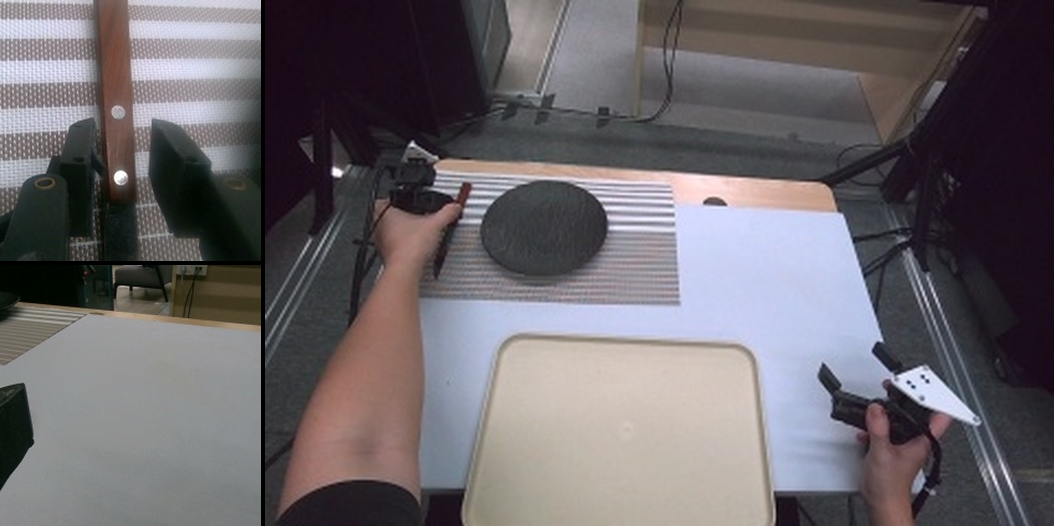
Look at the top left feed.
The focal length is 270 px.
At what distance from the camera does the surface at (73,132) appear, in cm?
About 8.9 cm.
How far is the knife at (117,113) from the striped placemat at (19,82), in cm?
About 4.9 cm.
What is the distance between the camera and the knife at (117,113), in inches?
About 4.0 in.
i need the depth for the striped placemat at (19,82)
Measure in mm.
About 116 mm.
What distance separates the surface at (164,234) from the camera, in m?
About 0.116 m.
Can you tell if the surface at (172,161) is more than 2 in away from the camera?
Yes.
